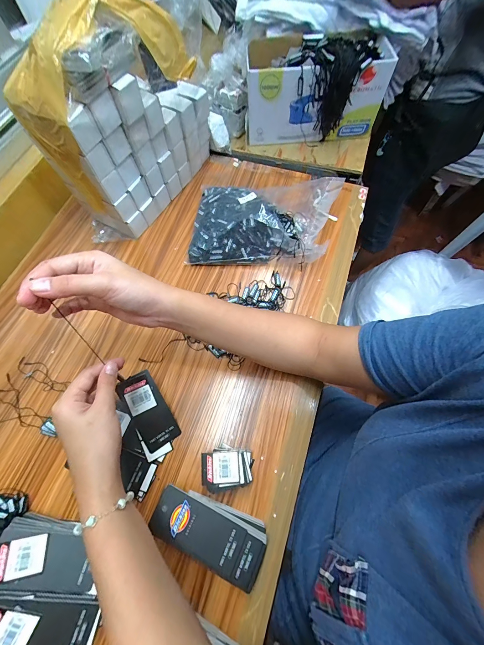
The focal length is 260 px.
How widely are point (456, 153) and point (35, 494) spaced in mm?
1234

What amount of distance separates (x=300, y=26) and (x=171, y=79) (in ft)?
1.15

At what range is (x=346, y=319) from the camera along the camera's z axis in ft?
3.47

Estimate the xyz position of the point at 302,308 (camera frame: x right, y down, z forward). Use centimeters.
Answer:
(10.7, -2.5, 45.6)

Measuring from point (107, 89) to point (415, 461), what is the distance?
54.6 centimetres

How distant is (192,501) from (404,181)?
105.3cm

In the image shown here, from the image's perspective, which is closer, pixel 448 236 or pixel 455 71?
pixel 455 71

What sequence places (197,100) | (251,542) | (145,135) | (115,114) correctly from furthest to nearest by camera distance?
1. (197,100)
2. (145,135)
3. (115,114)
4. (251,542)

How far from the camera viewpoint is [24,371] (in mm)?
424

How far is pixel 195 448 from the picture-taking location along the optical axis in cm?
37.8

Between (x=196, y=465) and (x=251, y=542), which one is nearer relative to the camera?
(x=251, y=542)

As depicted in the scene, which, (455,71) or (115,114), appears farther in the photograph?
(455,71)

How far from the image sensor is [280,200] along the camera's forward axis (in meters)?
0.51

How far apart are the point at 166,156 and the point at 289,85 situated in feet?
0.89

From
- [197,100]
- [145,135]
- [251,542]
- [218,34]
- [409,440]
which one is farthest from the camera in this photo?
[218,34]

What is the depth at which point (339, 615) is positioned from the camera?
196mm

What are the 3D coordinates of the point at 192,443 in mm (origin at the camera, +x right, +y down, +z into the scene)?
(-74, 180, 381)

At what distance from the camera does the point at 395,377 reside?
0.26 meters

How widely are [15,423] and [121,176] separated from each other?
424 mm

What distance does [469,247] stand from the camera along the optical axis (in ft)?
4.74

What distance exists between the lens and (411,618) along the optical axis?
0.16m

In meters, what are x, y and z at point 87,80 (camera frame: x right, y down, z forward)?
(-0.183, -0.287, 0.305)

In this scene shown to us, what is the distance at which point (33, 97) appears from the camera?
31.7cm
